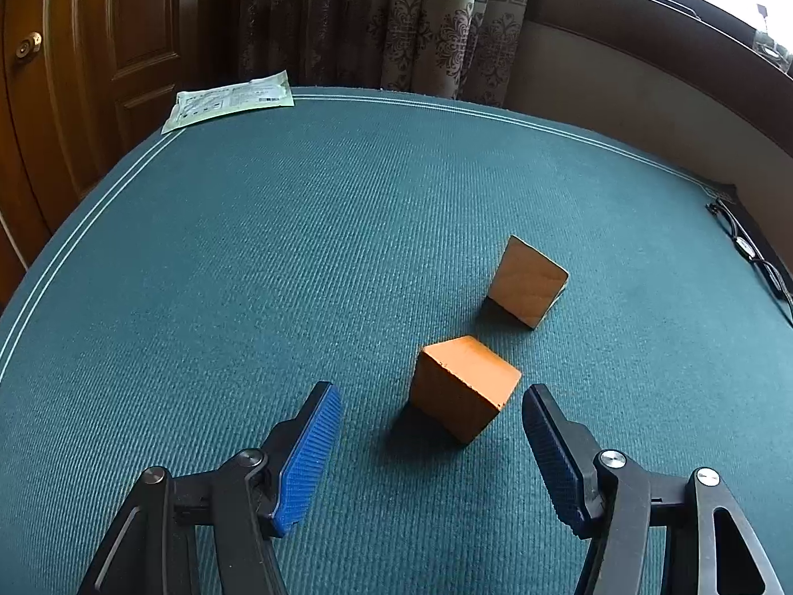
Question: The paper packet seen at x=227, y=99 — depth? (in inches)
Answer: approx. 11.5 inches

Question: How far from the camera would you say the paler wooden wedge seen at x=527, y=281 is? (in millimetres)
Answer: approx. 149 millimetres

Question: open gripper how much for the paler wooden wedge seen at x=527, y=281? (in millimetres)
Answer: approx. 30 millimetres

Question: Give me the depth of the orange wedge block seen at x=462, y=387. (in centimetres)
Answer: approx. 10.4 centimetres

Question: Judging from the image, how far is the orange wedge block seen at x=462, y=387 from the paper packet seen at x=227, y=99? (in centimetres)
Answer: approx. 38.2 centimetres

